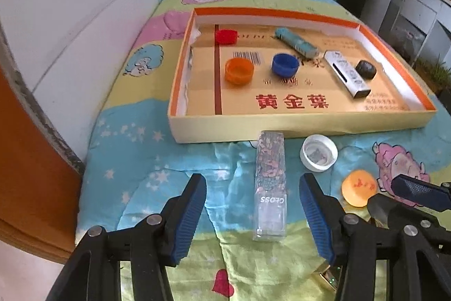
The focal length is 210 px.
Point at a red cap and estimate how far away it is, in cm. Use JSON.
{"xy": [226, 36], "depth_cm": 25.7}
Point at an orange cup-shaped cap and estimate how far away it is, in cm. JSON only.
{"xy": [239, 70], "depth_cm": 21.7}
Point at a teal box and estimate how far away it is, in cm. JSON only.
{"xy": [296, 42], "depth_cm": 26.5}
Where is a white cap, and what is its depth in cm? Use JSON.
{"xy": [319, 152], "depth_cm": 16.9}
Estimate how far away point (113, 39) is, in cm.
21.3
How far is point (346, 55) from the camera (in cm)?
29.3
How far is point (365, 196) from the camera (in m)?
0.141
